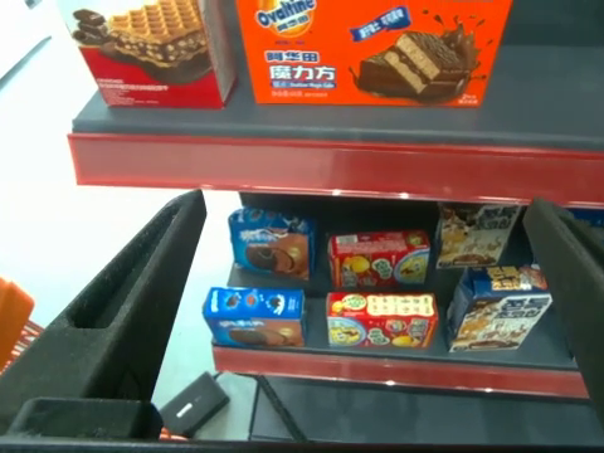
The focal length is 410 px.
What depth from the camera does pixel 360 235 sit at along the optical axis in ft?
1.962

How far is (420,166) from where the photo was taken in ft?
0.935

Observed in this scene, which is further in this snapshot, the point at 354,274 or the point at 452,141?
the point at 354,274

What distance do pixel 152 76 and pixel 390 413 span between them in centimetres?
81.9

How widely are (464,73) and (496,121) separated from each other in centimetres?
4.1

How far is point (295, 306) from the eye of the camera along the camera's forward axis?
1.844ft

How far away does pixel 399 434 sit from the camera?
0.848 metres

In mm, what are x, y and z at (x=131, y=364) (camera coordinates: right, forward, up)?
(-34, 86, -28)

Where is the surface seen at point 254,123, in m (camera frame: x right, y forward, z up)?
(-0.032, 0.302, 0.073)

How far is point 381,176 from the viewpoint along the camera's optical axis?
0.292 metres

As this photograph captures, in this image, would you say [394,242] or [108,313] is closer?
[108,313]

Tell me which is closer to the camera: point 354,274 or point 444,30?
point 444,30

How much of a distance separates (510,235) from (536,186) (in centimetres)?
40.9

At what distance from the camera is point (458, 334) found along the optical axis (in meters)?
0.544

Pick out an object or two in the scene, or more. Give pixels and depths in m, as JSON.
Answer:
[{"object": "orange chocolate box", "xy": [376, 50], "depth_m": 0.274}]

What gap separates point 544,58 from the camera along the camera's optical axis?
34.2cm

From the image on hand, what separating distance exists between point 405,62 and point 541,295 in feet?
1.147

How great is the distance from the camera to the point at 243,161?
0.303m
